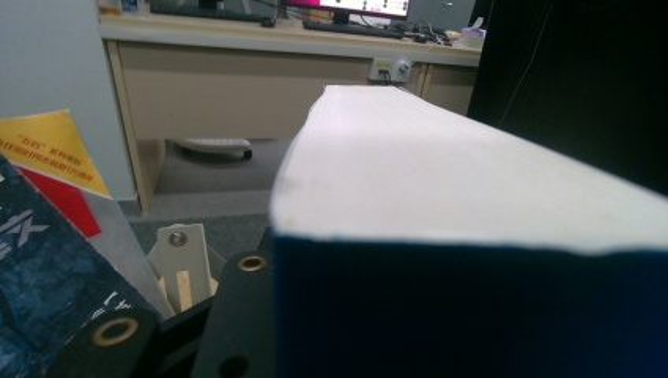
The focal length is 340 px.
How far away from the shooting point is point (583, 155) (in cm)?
121.6

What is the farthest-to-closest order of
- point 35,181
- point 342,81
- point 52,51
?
point 342,81 > point 52,51 > point 35,181

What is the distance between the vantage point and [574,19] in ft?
3.71

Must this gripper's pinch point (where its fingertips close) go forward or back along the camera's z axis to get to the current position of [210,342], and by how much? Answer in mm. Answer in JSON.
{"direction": "back", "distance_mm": 54}

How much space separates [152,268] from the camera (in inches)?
7.69

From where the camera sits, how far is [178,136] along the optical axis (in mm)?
1330

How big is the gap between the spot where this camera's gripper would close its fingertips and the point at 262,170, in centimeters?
179.4

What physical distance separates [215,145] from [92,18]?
861mm

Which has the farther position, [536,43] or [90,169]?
[536,43]

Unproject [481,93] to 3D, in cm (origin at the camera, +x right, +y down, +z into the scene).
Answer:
(56.4, -36.7, 131.0)

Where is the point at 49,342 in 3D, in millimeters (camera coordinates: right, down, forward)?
(-115, 62, 137)

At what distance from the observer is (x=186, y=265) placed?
0.20m

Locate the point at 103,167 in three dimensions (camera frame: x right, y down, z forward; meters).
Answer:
(-0.873, -0.081, 1.280)

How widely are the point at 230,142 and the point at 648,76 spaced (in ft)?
5.75

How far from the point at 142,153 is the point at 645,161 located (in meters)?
1.75

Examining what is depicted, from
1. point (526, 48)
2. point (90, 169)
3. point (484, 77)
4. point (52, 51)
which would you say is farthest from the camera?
point (484, 77)

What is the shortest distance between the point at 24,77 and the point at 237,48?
2.182ft

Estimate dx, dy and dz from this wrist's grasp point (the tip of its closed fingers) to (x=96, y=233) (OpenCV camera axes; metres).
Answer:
(-0.131, 0.015, 0.060)

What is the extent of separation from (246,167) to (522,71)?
4.439 ft

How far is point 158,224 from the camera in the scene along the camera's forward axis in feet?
4.51

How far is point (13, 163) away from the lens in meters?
0.15

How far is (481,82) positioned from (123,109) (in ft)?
4.32

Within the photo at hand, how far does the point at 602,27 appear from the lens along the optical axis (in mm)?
1125

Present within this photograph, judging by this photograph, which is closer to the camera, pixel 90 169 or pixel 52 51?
pixel 90 169

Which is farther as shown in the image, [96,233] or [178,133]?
[178,133]

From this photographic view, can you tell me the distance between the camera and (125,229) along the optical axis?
7.37 inches

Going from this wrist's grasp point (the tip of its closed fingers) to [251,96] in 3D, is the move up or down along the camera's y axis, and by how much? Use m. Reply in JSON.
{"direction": "up", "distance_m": 0.367}
